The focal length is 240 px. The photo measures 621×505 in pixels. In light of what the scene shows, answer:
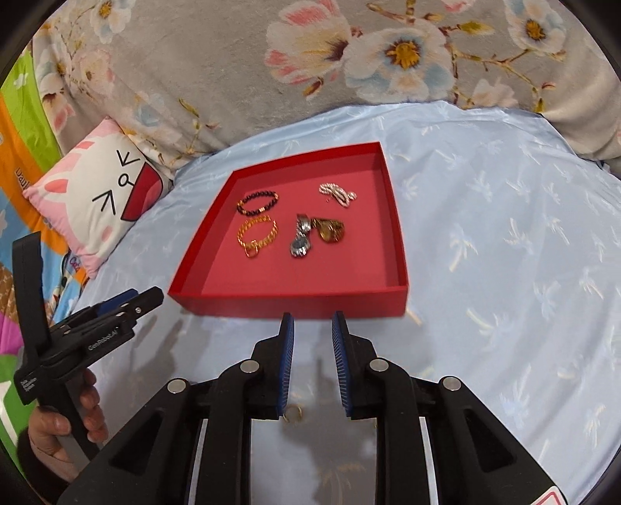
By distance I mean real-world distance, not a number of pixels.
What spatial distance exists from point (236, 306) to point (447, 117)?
19.10 inches

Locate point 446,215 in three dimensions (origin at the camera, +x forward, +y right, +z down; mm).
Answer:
(246, 157, -53)

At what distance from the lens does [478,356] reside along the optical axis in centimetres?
15.4

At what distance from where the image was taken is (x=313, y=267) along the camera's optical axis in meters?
0.262

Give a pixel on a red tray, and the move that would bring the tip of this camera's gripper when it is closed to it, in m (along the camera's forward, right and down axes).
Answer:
(287, 301), offset (0.067, -0.021, -0.004)

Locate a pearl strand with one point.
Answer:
[336,194]

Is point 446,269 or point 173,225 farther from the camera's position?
point 173,225

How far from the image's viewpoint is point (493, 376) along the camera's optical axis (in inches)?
5.46

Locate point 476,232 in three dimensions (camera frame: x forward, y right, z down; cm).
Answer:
(22.3, 18.4, -3.2)

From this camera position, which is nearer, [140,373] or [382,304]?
[382,304]

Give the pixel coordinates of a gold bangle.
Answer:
(256,234)

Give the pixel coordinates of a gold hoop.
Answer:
(293, 413)

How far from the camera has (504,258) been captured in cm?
19.7

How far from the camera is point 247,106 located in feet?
1.456

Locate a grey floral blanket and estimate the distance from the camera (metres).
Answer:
[349, 70], 0.352 metres

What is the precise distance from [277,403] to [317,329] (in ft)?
0.501

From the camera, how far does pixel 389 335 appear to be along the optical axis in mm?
194

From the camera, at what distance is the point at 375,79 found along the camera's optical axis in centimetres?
36.1

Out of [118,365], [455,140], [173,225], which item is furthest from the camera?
[173,225]

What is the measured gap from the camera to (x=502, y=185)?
24.0cm

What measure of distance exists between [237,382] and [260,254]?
23.8cm

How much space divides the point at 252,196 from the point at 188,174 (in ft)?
0.951

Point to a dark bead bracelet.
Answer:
(257, 202)
